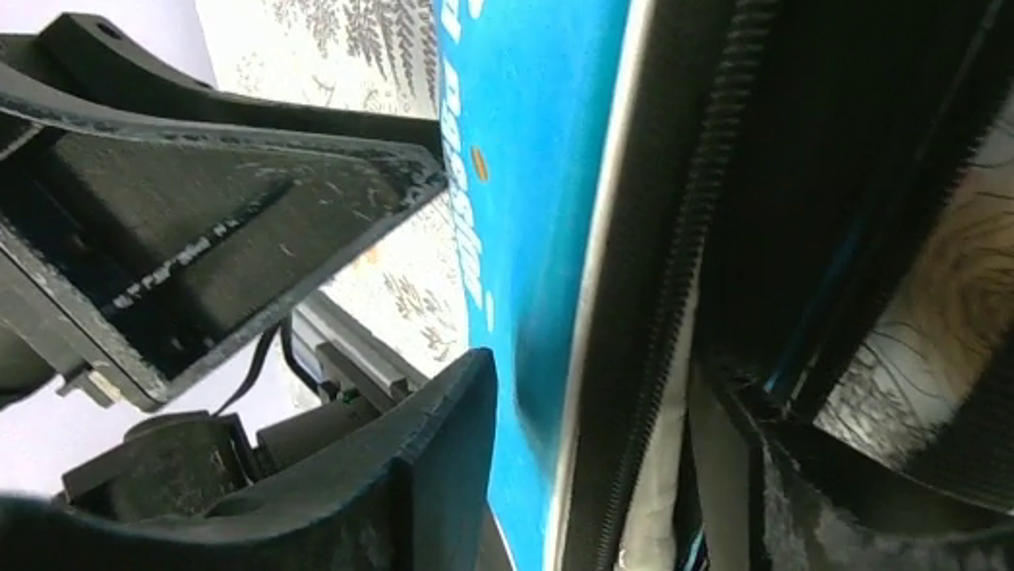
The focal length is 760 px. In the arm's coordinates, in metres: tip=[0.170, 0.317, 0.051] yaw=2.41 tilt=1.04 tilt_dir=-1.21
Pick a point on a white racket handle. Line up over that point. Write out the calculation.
White racket handle: pixel (647, 560)
Where the gripper would land: (587, 372)
Offset right in the image: about 0.014 m
Offset up in the image: about -0.043 m
Image right, in the arm's axes = (cos(yaw), sin(yaw)) = (cos(2.41), sin(2.41)) = (-0.744, 0.668)
Image up, in the arm's axes = (-sin(yaw), cos(yaw)) = (-0.668, -0.744)
Move = offset right * image right + offset up * image up = 0.014 * (-0.744, 0.668) + (-0.043) * (-0.668, -0.744) = (0.018, 0.041) m
Goal = tip + move = (0.170, 0.317) + (0.018, 0.041) = (0.188, 0.358) m
Length of the move = sqrt(0.018^2 + 0.041^2) = 0.045 m
Lined up before moving (within 0.02 m)? 0.045 >= 0.02, so no
